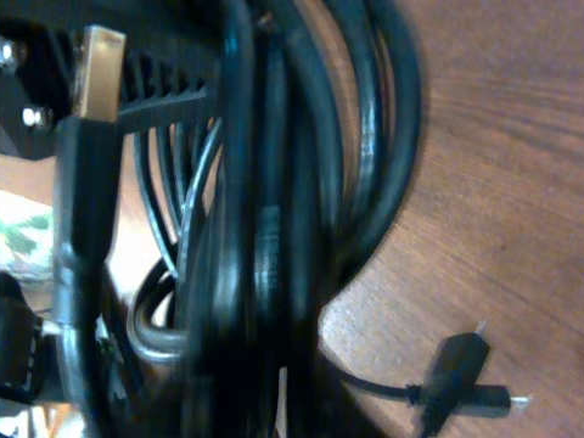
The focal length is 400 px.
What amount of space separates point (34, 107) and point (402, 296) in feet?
0.687

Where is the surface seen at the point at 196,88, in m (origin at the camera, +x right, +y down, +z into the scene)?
(-0.027, -0.036, 0.108)

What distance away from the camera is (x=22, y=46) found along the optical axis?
0.083 m

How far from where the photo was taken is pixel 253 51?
92 mm

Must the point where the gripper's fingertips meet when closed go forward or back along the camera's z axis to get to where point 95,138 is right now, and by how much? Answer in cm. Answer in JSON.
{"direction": "back", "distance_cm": 1.7}

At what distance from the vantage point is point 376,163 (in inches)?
3.93

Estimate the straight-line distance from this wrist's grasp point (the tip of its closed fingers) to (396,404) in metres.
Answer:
0.159

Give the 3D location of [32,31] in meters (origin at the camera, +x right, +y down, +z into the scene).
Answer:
(-0.058, -0.042, 0.083)

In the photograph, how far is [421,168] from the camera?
26.0 centimetres

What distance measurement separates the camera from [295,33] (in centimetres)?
9.4

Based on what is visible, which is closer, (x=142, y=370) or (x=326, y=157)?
(x=326, y=157)

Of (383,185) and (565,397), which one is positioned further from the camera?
(565,397)

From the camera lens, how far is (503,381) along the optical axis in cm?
19.5

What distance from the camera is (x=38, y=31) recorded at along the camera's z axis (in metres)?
0.084

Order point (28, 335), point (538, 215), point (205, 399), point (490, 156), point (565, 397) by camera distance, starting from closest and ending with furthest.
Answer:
point (205, 399)
point (565, 397)
point (538, 215)
point (490, 156)
point (28, 335)

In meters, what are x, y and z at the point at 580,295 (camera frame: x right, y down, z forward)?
(0.128, 0.034, 0.187)

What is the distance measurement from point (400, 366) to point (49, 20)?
0.736 ft

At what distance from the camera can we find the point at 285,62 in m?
0.093

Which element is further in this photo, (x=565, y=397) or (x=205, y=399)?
(x=565, y=397)

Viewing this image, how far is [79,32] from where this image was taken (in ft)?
0.269

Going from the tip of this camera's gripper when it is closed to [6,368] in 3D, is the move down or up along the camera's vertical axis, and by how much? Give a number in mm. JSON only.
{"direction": "down", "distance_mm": 84}

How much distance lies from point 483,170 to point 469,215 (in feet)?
0.090

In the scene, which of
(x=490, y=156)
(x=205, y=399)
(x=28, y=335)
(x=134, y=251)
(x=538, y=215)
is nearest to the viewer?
(x=205, y=399)

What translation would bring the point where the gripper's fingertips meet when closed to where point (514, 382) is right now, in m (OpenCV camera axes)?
(0.111, 0.041, 0.098)

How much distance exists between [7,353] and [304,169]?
0.331 meters

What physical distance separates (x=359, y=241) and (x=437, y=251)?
6.01 inches
